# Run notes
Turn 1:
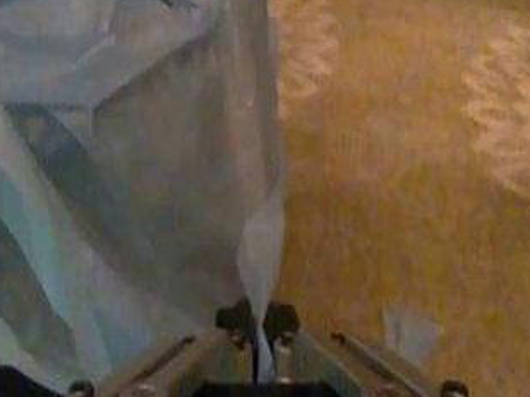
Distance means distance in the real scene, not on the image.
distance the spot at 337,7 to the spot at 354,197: 11.6 inches
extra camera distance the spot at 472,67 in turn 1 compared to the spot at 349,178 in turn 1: 5.5 inches
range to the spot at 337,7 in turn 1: 30.6 inches
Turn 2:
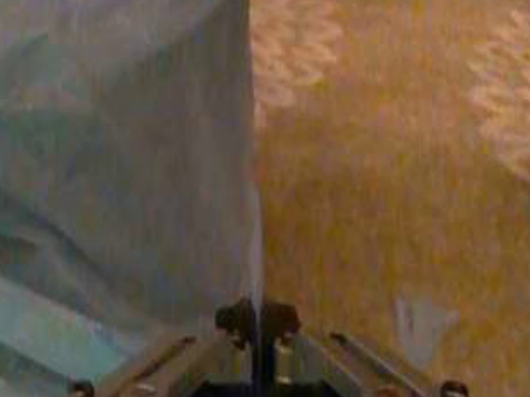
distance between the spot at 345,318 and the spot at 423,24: 15.7 inches
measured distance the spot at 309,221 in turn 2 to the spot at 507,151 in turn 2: 9.2 inches
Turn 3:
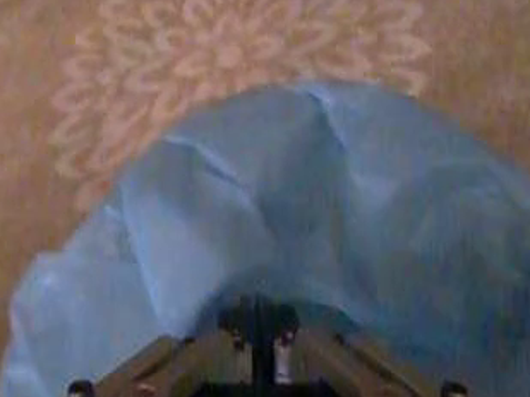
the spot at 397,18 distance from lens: 25.5 inches
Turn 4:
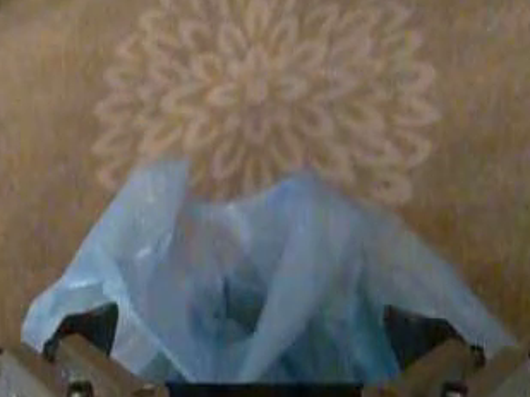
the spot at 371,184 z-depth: 26.2 inches
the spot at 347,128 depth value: 27.6 inches
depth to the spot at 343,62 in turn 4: 29.2 inches
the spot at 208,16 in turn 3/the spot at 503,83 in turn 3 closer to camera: the spot at 503,83 in turn 3
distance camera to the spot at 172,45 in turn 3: 27.1 inches
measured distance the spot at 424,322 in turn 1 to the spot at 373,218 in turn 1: 3.7 inches
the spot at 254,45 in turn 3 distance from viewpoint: 26.2 inches
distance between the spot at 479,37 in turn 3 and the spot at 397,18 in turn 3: 3.5 inches
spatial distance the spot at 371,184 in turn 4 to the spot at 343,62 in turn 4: 5.7 inches
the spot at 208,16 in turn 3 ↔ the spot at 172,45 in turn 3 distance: 2.2 inches
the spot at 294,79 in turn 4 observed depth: 29.2 inches
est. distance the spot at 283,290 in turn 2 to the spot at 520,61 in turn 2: 16.6 inches
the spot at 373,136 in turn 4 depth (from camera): 27.3 inches
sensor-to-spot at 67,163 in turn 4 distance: 28.6 inches
